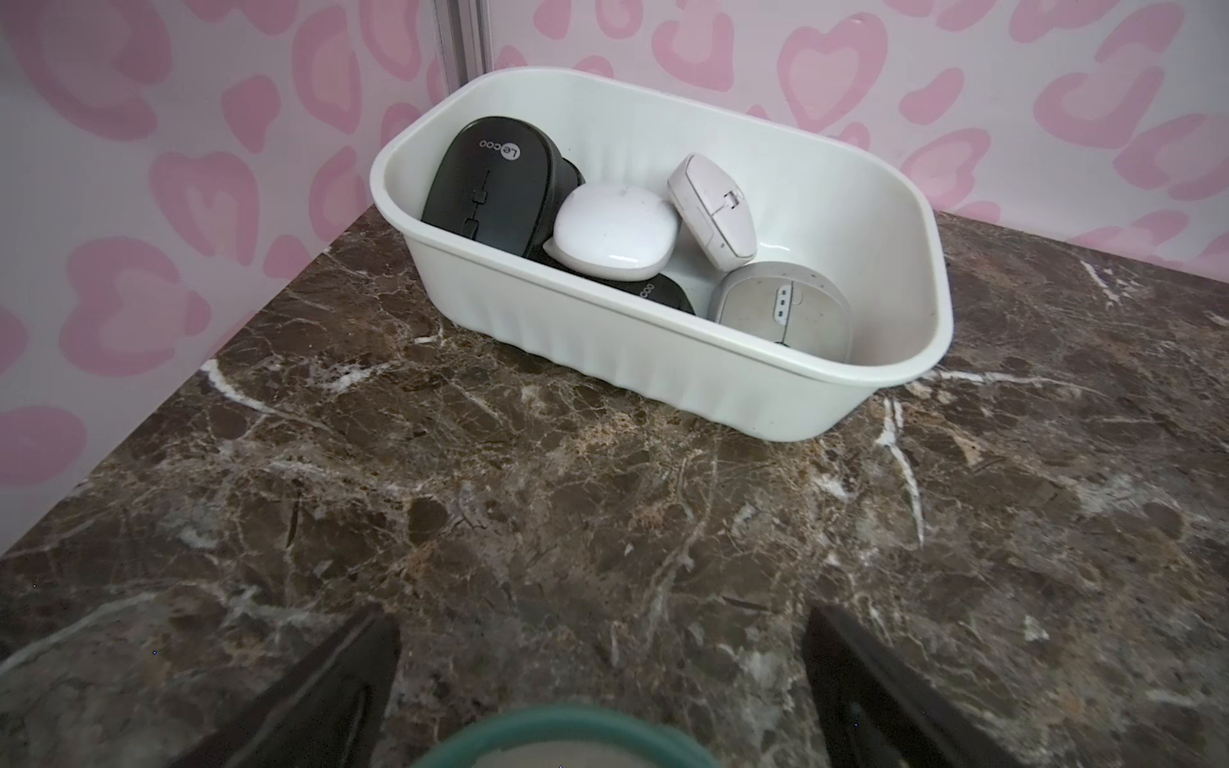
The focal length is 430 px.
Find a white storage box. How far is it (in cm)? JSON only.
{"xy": [842, 214], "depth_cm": 24.7}
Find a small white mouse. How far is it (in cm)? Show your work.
Position in the image: (616, 225)
Edges: (560, 208), (669, 256)
Size in the image = √((669 - 560)² + (256 - 208)²) = 119 px
Real size ≈ 5.6 cm
Distance from the camera = focal length × real size / size in the image = 430 × 5.6 / 119 = 20.2 cm
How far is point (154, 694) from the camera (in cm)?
13.4
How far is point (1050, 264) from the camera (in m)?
0.307
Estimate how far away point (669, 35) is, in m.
0.327
